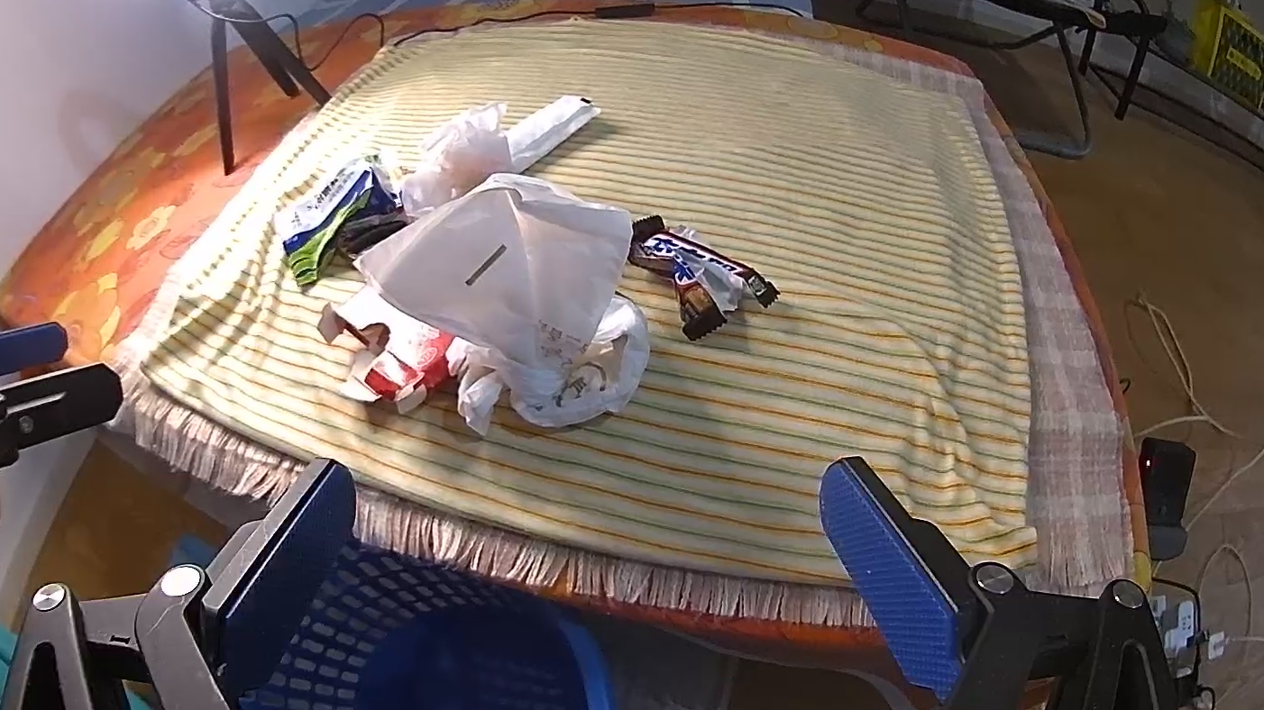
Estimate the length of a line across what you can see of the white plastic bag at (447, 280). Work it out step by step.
Real size ≈ 9.5 cm
Edges: (360, 257), (601, 323)
Apparent size = √((601 - 360)² + (323 - 257)²) = 250 px
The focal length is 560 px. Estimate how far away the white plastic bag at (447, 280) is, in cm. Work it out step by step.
Depth = focal length · real size / apparent size = 560 · 9.5 / 250 = 21.3 cm
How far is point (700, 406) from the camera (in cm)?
24.4
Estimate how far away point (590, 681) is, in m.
0.209
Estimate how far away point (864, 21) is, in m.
1.317
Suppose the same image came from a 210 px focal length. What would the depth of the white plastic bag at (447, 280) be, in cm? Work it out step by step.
Depth = focal length · real size / apparent size = 210 · 9.5 / 250 = 8.0 cm
